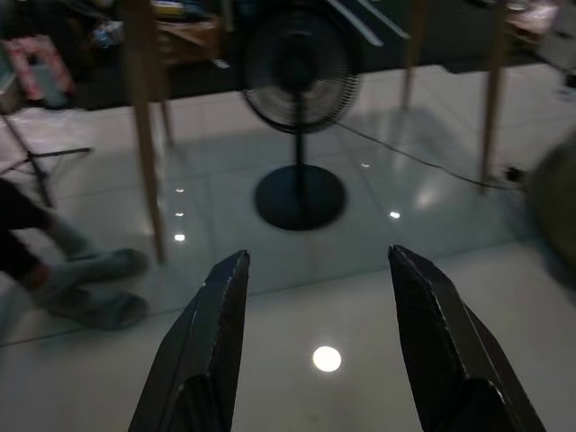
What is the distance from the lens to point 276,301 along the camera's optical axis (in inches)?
36.69

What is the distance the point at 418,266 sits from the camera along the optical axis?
0.328 feet

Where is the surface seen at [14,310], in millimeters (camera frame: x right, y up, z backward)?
(-709, -244, -948)

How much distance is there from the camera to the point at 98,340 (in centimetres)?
88.2

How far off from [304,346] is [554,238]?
27.62 inches

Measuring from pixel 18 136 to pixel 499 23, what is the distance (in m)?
1.434

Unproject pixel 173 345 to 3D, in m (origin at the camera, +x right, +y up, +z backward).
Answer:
(-0.023, -0.026, -0.073)

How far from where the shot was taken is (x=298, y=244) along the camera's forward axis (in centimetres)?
106.2

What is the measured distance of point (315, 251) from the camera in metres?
1.040

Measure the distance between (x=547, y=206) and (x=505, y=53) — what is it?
40.8 cm

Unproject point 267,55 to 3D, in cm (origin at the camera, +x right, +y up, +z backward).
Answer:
(-5.4, 38.3, -87.6)

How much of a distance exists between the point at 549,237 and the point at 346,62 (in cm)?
70.5

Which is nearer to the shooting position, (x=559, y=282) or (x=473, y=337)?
(x=473, y=337)

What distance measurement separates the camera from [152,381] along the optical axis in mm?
66

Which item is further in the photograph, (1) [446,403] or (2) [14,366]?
(2) [14,366]

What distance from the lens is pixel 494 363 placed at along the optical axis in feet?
0.235

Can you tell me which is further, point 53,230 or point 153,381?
point 53,230

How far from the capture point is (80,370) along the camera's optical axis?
2.746 feet

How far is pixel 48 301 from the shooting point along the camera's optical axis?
0.926 metres

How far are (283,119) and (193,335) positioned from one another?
35.64 inches

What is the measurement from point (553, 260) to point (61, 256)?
1.356 metres
